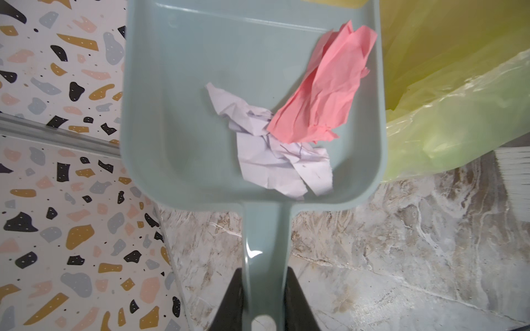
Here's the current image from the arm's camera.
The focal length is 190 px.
My fingers vs the dustpan at pixel 183,114: how far apart, left to right in cm?
For the dustpan at pixel 183,114: 4.2 centimetres left.
My fingers vs the white scrap at pixel 272,160: how far apart, left to right in cm?
For the white scrap at pixel 272,160: 0.8 centimetres right.
My fingers vs the pink scrap at pixel 323,94: how far apart, left to right in cm?
For the pink scrap at pixel 323,94: 3.8 centimetres right.
Tell me whether the jaws would still fall short of the pink scrap at pixel 323,94 once pushed 8.9 centimetres along their axis. (Y/N)
N.
